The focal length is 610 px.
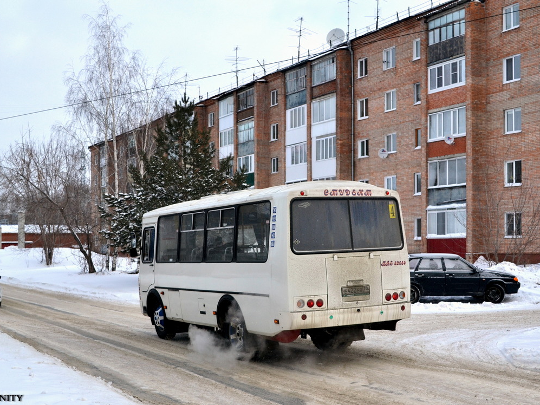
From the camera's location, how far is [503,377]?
8.49m

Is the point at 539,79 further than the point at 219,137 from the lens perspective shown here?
No

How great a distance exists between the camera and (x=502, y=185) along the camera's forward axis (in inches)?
1344

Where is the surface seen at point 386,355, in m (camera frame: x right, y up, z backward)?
(1.99, -2.62, -10.52)

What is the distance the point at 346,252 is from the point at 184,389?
3.37 metres

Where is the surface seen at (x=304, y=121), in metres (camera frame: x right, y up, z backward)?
(2.61, 6.22, -46.94)

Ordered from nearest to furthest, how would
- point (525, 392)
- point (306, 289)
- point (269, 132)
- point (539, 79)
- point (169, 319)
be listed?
point (525, 392)
point (306, 289)
point (169, 319)
point (539, 79)
point (269, 132)

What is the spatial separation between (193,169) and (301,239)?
1611 centimetres

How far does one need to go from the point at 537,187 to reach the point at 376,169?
1161cm

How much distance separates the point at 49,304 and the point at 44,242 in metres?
27.3

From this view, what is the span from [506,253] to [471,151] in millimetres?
6252

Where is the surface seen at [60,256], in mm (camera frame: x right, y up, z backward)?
(-18551, -4819, -53335)

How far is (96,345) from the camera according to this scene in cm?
1216

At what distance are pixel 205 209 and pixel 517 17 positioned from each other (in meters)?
28.4

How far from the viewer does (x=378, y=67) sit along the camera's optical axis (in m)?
41.6

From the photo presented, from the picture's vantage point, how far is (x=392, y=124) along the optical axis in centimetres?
4060

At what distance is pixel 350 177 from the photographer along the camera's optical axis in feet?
143

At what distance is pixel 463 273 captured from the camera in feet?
67.8

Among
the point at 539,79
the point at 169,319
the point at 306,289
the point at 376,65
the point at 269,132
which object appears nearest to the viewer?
the point at 306,289

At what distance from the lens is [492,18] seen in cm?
3517

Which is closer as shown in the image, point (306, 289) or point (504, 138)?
point (306, 289)

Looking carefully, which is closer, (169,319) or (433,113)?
(169,319)

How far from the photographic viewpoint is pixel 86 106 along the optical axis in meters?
39.1
